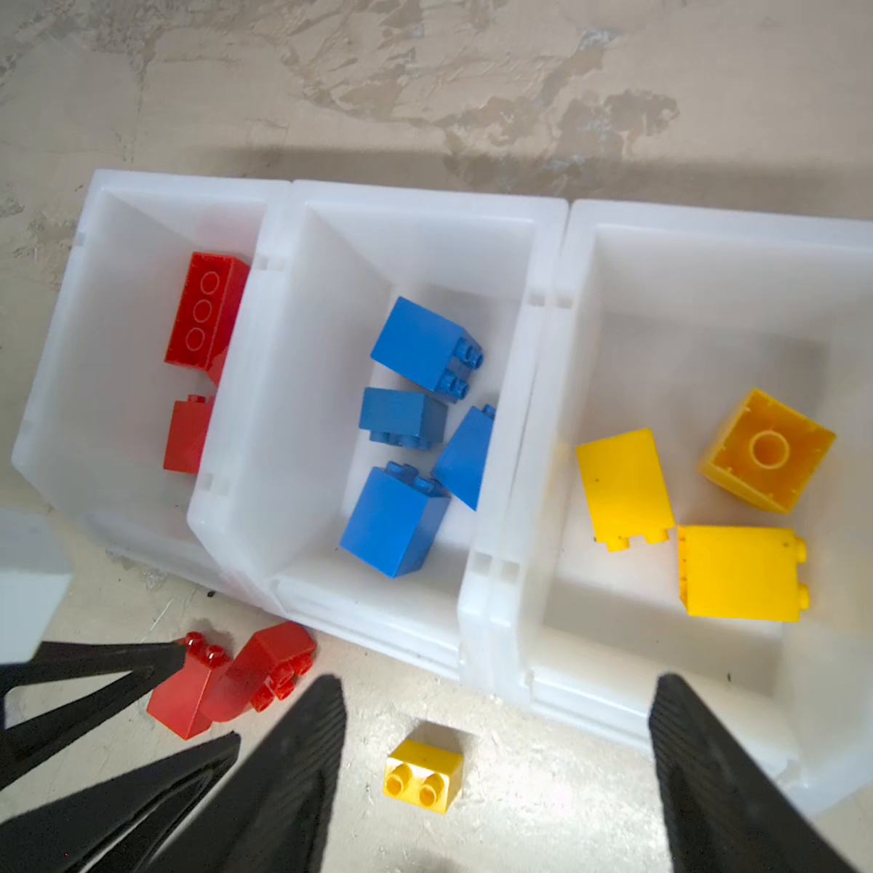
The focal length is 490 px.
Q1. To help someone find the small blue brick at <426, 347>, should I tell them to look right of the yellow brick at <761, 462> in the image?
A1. no

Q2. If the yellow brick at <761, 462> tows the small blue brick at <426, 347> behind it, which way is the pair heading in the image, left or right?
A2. right

